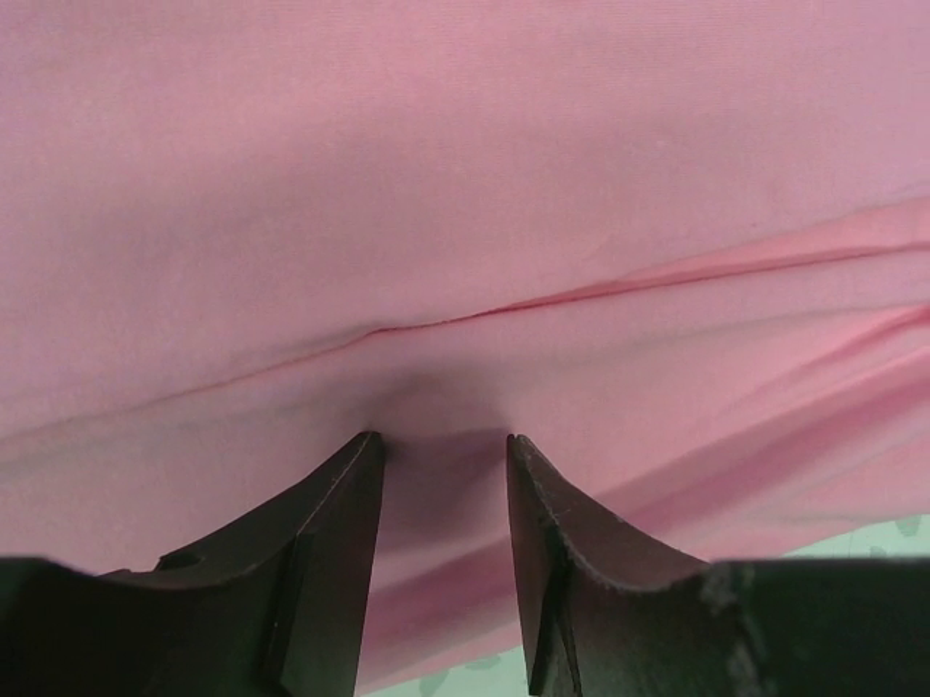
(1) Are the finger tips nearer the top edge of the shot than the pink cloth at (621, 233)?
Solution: no
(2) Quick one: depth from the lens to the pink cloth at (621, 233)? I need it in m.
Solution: 0.148 m
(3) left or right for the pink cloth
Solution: right
